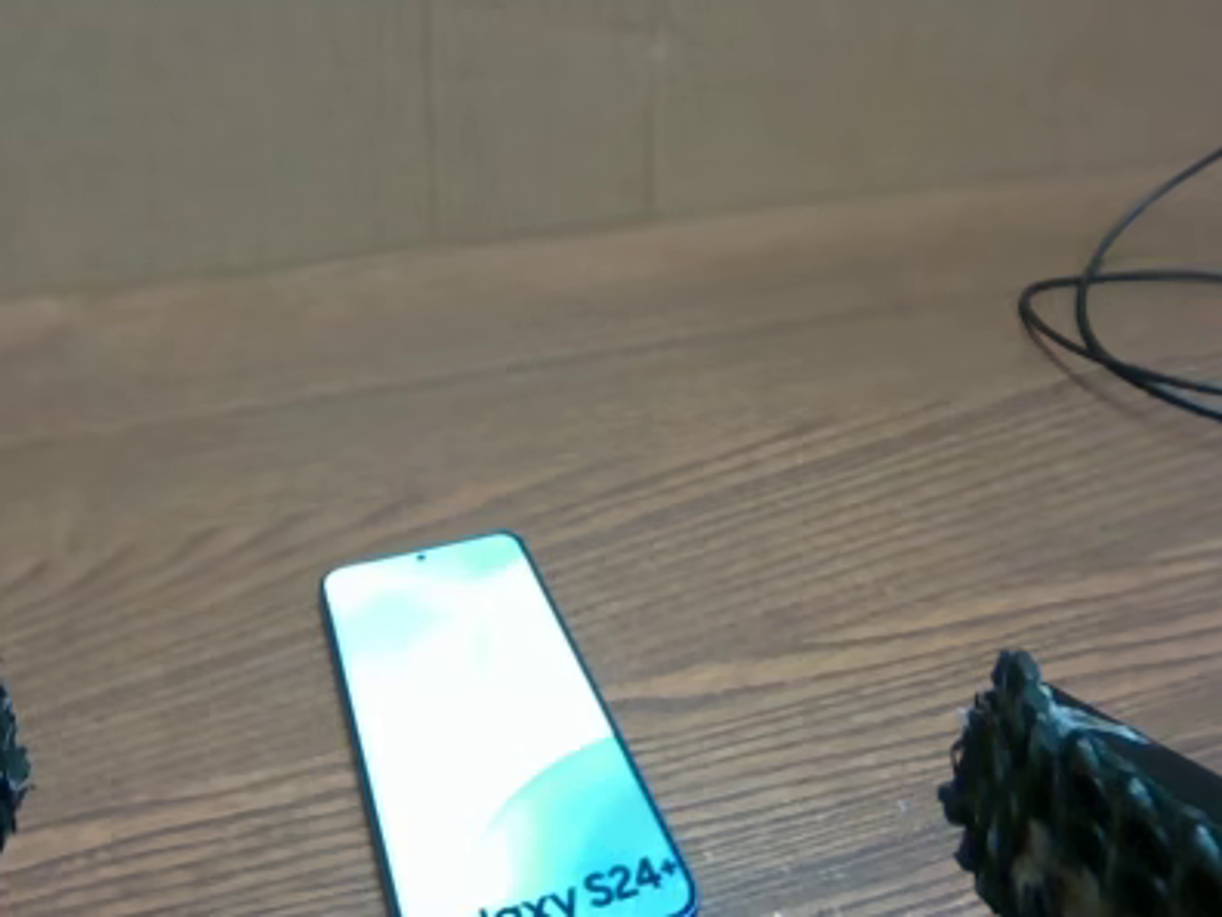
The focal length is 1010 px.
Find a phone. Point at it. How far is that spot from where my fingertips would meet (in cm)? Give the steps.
Where the fingertips would meet: at (498, 725), depth ~ 9.5 cm
Phone: at (523, 835), depth ~ 26.6 cm
Ahead = object depth - fingertip depth = 26.6 - 9.5 = 17.1 cm
Right of the fingertips ~ 0.5 cm
Down from the fingertips ~ 9.0 cm
Distance = sqrt(ahead**2 + right**2 + down**2) = sqrt(17.1**2 + 0.5**2 + 9.0**2) = 19.3 cm
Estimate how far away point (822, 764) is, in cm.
29.4
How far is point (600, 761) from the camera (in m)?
0.286
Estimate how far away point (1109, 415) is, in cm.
45.5
